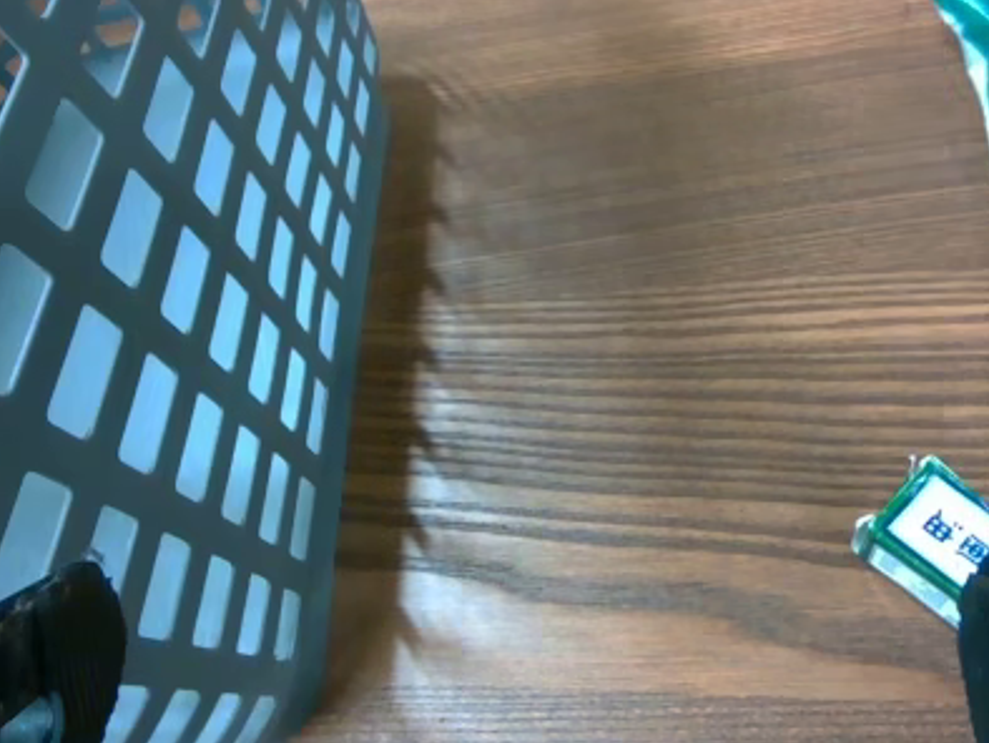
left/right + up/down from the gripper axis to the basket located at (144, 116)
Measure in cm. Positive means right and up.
-9.4, 3.0
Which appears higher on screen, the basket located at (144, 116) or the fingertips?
the basket located at (144, 116)
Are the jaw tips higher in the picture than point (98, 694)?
yes
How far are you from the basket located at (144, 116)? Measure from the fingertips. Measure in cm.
15.8
